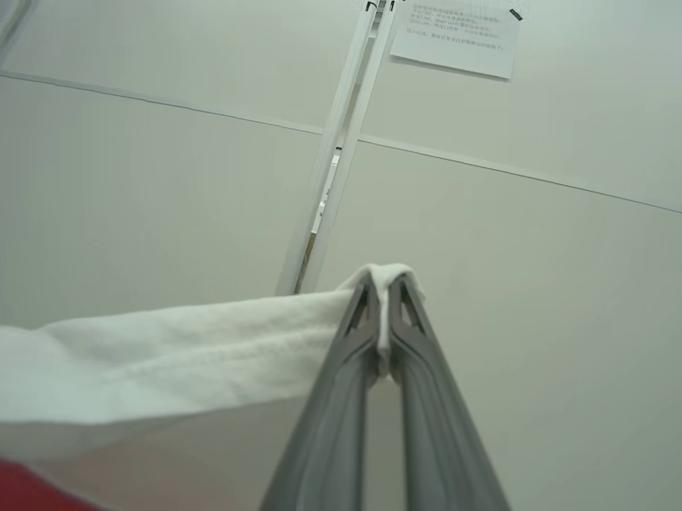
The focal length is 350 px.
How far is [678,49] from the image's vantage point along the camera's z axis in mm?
870

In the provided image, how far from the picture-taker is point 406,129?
2.871 feet

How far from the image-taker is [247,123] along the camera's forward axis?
91.1 centimetres

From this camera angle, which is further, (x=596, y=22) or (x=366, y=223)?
(x=596, y=22)

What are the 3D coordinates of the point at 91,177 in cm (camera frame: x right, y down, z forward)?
(-61.5, -19.2, 90.6)

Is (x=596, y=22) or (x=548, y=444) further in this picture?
(x=596, y=22)

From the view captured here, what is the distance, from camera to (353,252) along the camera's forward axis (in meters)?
0.811

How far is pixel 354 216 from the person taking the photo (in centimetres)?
83.2

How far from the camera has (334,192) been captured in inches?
33.45

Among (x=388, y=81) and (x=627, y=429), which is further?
(x=388, y=81)

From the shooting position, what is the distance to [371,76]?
91.5 cm

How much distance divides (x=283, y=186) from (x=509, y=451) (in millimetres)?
762

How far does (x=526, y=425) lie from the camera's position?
2.236 ft

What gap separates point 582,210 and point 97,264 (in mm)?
1151

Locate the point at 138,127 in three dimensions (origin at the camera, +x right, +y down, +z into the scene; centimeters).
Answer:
(-51.5, -32.8, 93.1)

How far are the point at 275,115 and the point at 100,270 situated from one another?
0.558 meters

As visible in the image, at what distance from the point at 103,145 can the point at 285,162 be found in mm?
470
